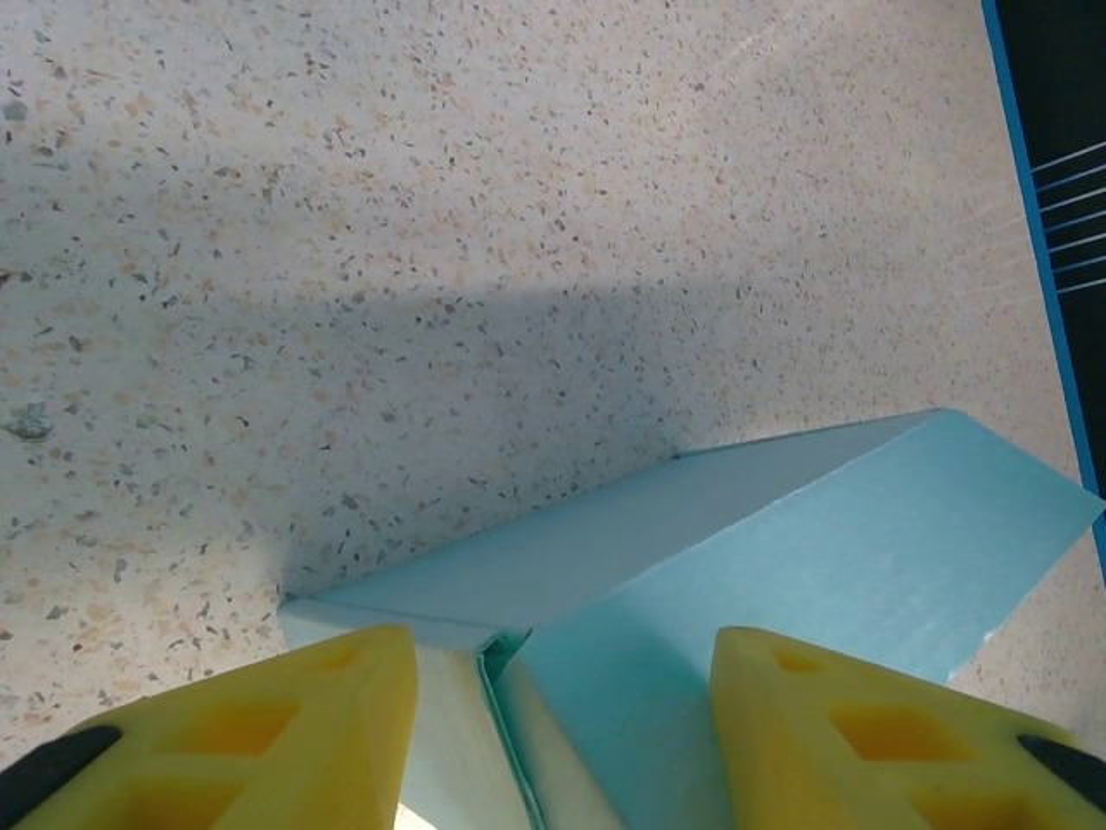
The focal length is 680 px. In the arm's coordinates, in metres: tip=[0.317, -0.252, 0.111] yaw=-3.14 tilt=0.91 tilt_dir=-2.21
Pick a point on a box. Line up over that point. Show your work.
Box: at (795, 536)
Going straight down, the gripper lands at: (562, 661)
Offset right in the image ≈ 0.047 m
Offset up in the image ≈ 0.018 m
Image right, in the arm's axes = (cos(yaw), sin(yaw)) = (cos(-3.14), sin(-3.14)) = (-1.000, -0.002)
Image up, in the arm's axes = (-sin(yaw), cos(yaw)) = (0.002, -1.000)
Move = offset right × image right + offset up × image up = 0.047 × (-1.000, -0.002) + 0.018 × (0.002, -1.000) = (-0.047, -0.018) m
Goal = tip + move = (0.317, -0.252) + (-0.047, -0.018) = (0.270, -0.270) m
Distance to move = √((-0.047)² + (-0.018)²) = 0.050 m
Lined up before the move (within 0.02 m)? 0.050 ≥ 0.02, so no
